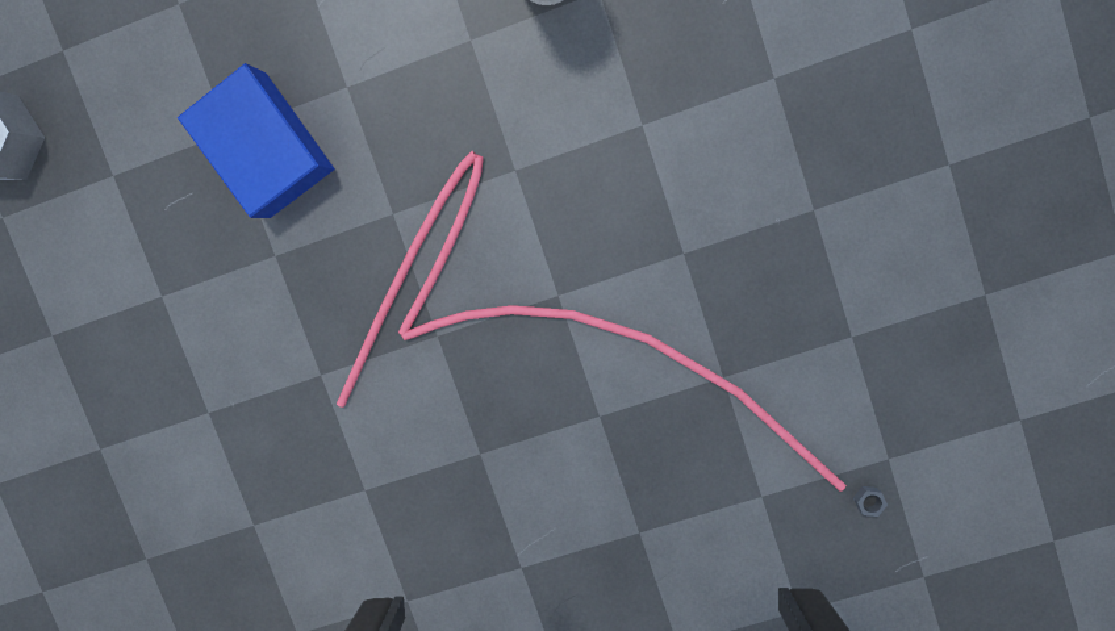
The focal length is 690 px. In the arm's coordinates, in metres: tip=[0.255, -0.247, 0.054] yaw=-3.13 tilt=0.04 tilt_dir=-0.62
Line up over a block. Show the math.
Block: pixel (255, 142)
Going straight down, the gripper lands at: (595, 426)
Error right in the image ≈ -0.117 m
Error up in the image ≈ 0.111 m
Image right, in the arm's axes = (cos(yaw), sin(yaw)) = (cos(-3.13), sin(-3.13)) = (-1.000, -0.012)
Image up, in the arm's axes = (-sin(yaw), cos(yaw)) = (0.012, -1.000)
Move = error right × image right + error up × image up = -0.117 × (-1.000, -0.012) + 0.111 × (0.012, -1.000) = (0.118, -0.110) m
Target = tip + move = (0.255, -0.247) + (0.118, -0.110) = (0.373, -0.357) m
Distance to move = √(0.118² + (-0.110)²) = 0.161 m
Already lined up (within 0.02 m)? 0.161 ≥ 0.02, so no
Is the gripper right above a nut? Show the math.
Nut: pixel (873, 509)
Going straight down, the gripper lands at: (595, 426)
Error right in the image ≈ 0.105 m
Error up in the image ≈ -0.034 m
Image right, in the arm's axes = (cos(yaw), sin(yaw)) = (cos(-3.13), sin(-3.13)) = (-1.000, -0.012)
Image up, in the arm's axes = (-sin(yaw), cos(yaw)) = (0.012, -1.000)
Move = error right × image right + error up × image up = 0.105 × (-1.000, -0.012) + (-0.034) × (0.012, -1.000) = (-0.105, 0.033) m
Target = tip + move = (0.255, -0.247) + (-0.105, 0.033) = (0.150, -0.214) m
Distance to move = √((-0.105)² + 0.033²) = 0.110 m
Lined up (within 0.02 m)? 0.110 ≥ 0.02, so no
